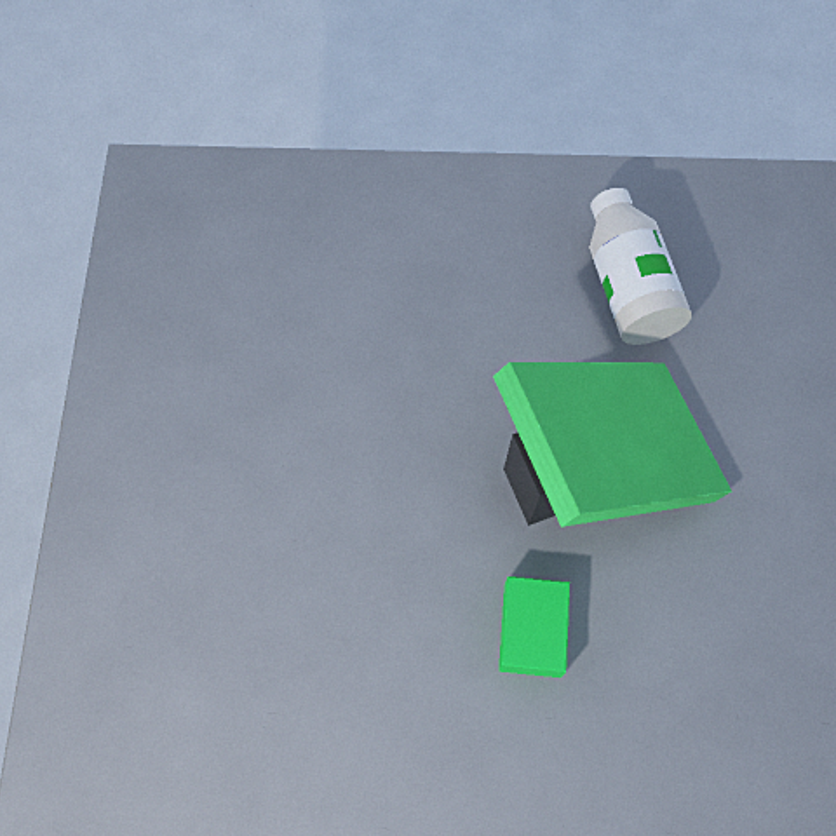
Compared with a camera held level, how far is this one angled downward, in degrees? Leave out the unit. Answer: 67
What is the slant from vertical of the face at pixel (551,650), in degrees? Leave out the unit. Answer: 90
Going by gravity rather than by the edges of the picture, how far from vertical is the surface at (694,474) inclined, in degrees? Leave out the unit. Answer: 54
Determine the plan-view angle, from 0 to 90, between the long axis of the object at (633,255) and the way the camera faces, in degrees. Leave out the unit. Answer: 15
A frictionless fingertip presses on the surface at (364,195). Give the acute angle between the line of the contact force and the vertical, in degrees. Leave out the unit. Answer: 0
